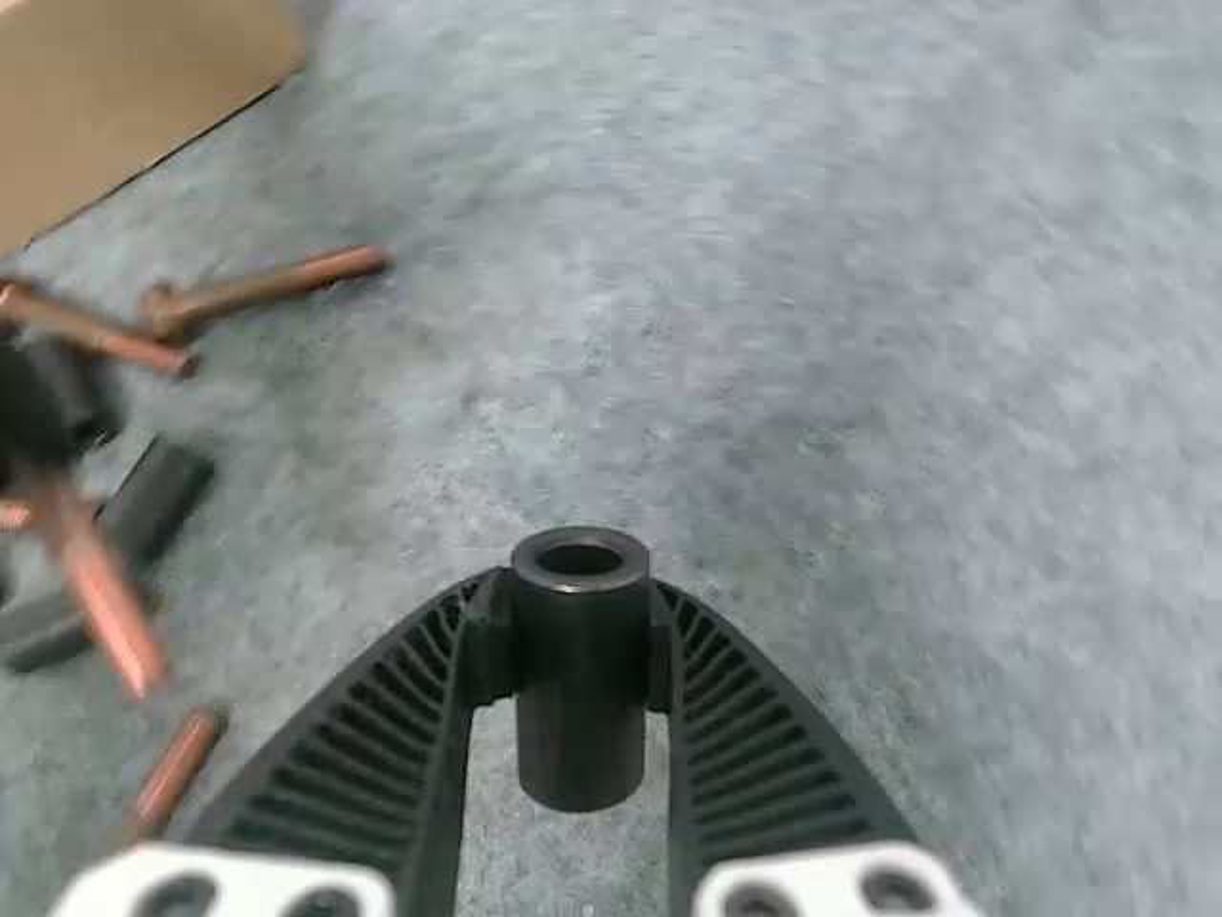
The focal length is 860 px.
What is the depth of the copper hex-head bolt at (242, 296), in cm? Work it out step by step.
Physical size: about 6.9 cm
Edges: (144, 315), (377, 272)
Size in the image = sqrt((377 - 144)^2 + (315 - 272)^2) = 237 px
Depth = focal length * physical size / size in the image = 860 * 6.9 / 237 = 25.0 cm
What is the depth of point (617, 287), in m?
0.264
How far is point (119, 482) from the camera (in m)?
0.259
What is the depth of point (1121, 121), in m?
0.265
